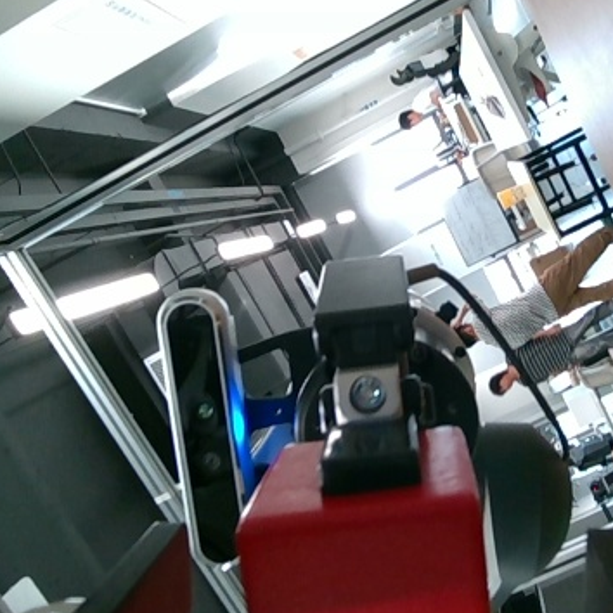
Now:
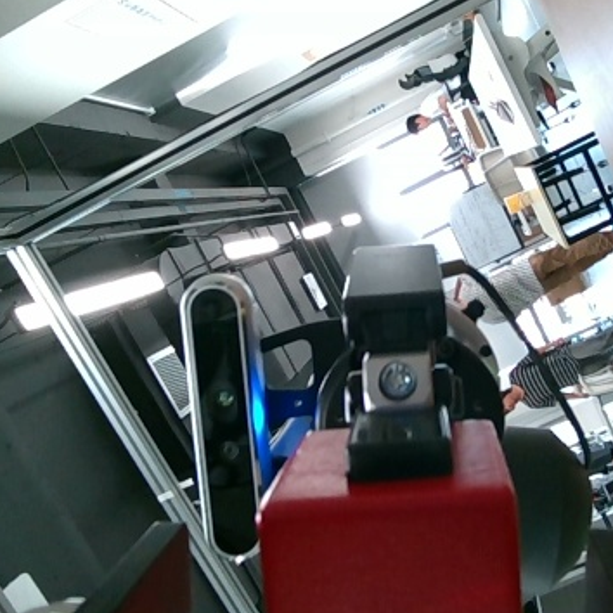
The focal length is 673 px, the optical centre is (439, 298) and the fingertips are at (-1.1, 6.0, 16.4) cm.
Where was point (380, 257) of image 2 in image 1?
[350, 270]
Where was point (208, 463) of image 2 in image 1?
[191, 474]
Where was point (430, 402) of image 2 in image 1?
[399, 413]
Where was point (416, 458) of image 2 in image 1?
[386, 469]
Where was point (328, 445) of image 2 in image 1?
[303, 459]
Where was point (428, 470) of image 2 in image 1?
[398, 481]
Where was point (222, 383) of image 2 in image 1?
[202, 396]
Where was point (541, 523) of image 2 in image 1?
[522, 520]
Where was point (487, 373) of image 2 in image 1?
[460, 376]
